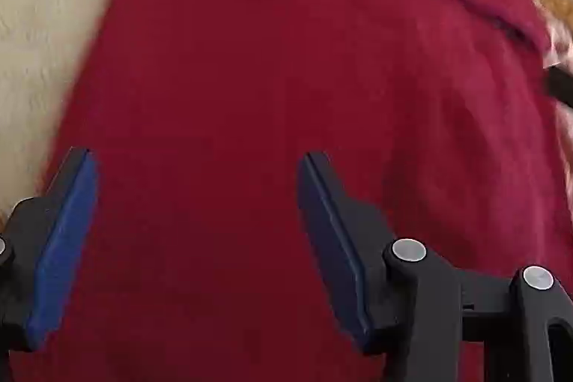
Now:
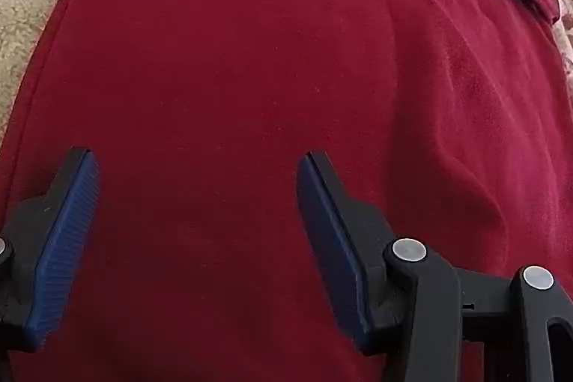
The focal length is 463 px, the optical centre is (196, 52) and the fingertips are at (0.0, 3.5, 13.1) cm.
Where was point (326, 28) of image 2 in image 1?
[328, 81]
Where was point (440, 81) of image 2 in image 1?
[433, 123]
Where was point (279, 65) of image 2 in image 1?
[286, 118]
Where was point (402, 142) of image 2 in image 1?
[397, 183]
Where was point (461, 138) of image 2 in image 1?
[452, 177]
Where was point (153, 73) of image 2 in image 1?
[172, 134]
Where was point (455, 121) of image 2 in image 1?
[446, 161]
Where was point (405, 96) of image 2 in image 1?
[401, 140]
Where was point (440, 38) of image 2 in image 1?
[435, 82]
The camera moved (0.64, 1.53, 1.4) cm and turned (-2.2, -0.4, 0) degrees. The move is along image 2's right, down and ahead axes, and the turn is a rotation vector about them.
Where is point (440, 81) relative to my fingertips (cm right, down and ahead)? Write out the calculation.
In image 1: (433, 123)
Lens distortion: too large to triangulate
Estimated depth ≈ 18.2 cm
Right of the camera ≈ 10.7 cm
Down from the camera ≈ 1.3 cm
Offset = (right, down, depth) − fingertips = (10.7, 1.3, 18.2) − (0.0, 3.5, 13.1) = (10.7, -2.2, 5.1) cm
Is that point where the fingertips would close? no
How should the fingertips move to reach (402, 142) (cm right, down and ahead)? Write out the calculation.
In image 1: (397, 183)
Lens distortion: too large to triangulate
Estimated depth ≈ 16.3 cm
Right of the camera ≈ 7.9 cm
Down from the camera ≈ 3.5 cm
Offset = (right, down, depth) − fingertips = (7.9, 3.5, 16.3) − (0.0, 3.5, 13.1) = (7.9, 0.0, 3.2) cm
Is that point where the fingertips would close? no
